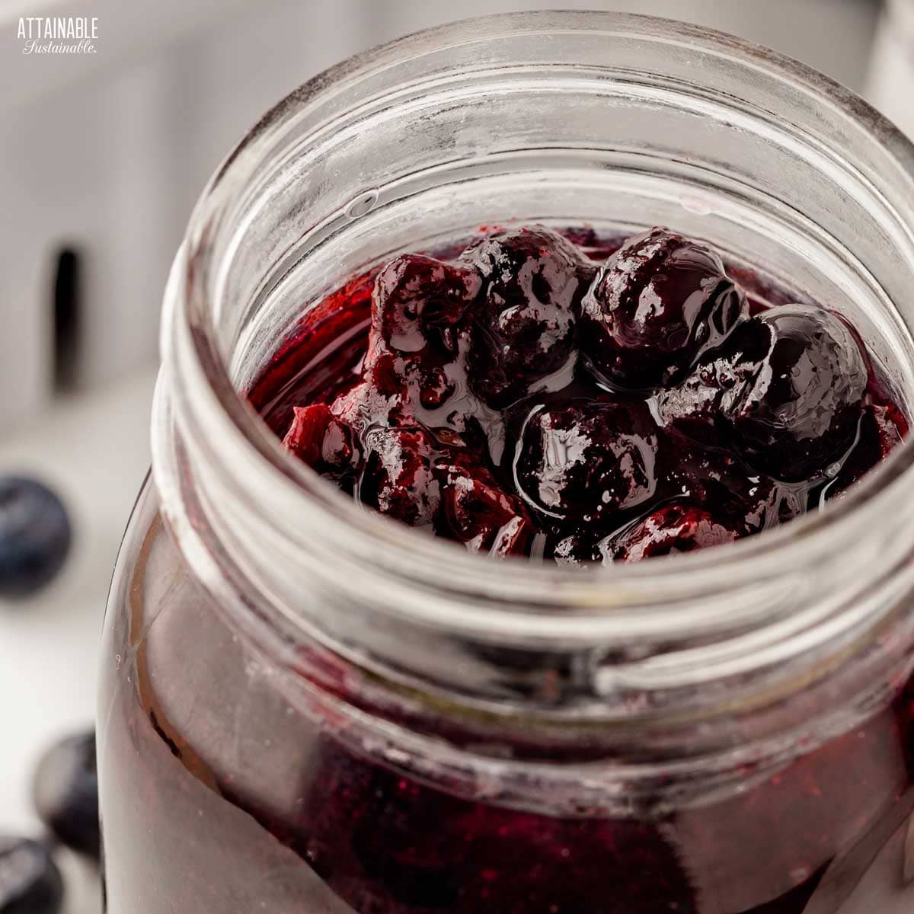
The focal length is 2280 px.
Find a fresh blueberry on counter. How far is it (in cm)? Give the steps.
Position in the image: (69, 792)
Opposite edges: (64, 739), (76, 850)
Apparent size = sqrt((76 - 64)**2 + (850 - 739)**2) = 112 px
Physical size ~ 1.3 cm
Distance = focal length * physical size / apparent size = 2280 * 1.3 / 112 = 26.5 cm
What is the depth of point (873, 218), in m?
0.163
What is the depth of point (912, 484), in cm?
13.8
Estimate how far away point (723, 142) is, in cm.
17.5
